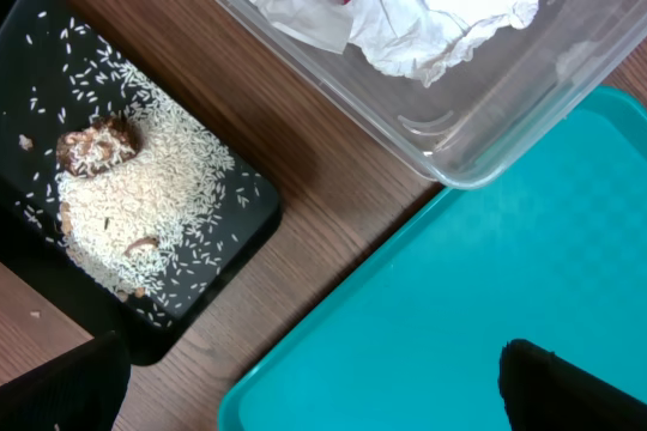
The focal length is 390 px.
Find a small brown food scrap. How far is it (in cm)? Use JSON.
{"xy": [95, 149], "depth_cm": 28.4}
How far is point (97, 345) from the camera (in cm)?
8.3
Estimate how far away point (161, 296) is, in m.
0.331
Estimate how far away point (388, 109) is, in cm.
28.4
